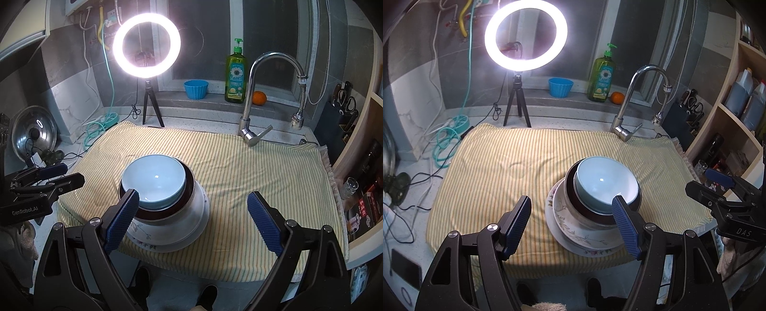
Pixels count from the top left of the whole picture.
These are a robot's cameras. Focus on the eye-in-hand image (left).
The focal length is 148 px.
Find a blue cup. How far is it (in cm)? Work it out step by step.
Location: (196, 89)
Edge pixels: (184, 89), (207, 89)
Span in pixels = 207 - 184 = 23 px
True span ≈ 10.0 cm
Depth = focal length · true span / span in pixels = 148 · 10.0 / 23 = 64.3 cm
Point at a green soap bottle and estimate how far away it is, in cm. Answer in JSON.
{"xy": [236, 74], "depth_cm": 51.3}
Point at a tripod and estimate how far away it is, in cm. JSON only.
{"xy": [146, 53], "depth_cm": 46.7}
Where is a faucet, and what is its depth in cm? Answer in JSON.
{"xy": [245, 124], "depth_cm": 47.4}
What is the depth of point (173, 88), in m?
0.729
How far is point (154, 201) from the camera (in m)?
0.206
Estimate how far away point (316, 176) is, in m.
0.338
